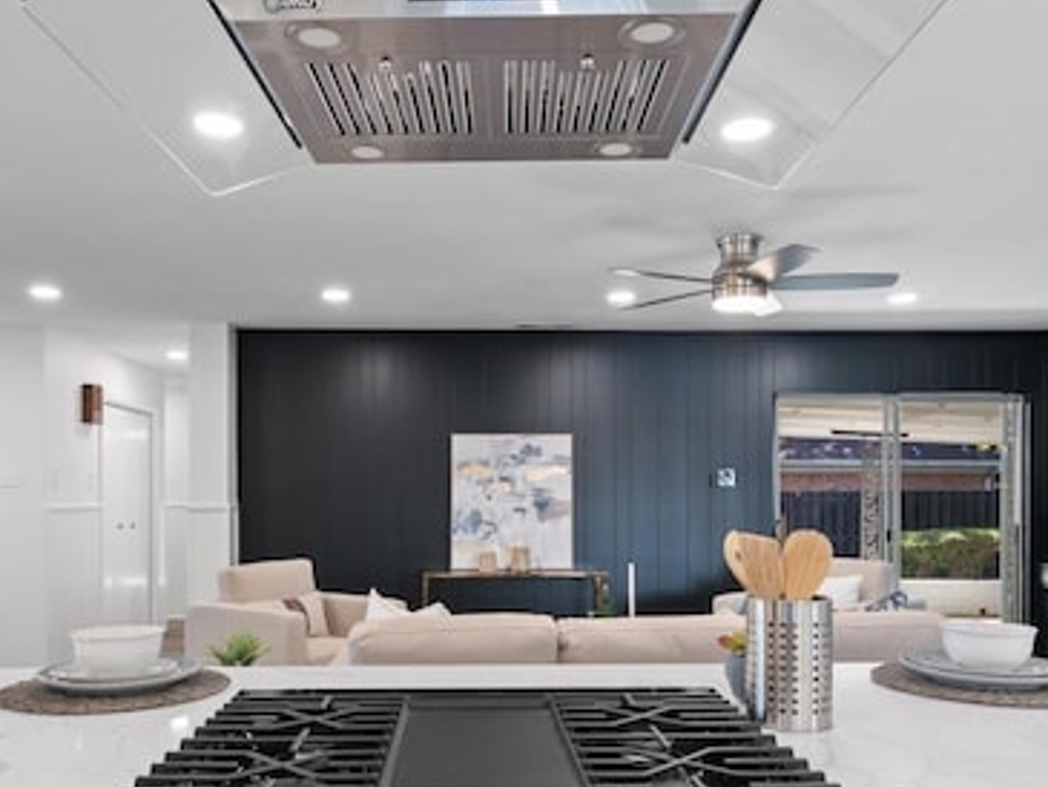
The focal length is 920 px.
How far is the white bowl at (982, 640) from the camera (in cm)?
148.4
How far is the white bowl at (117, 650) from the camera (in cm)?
145.2
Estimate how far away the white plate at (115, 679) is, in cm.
143.3
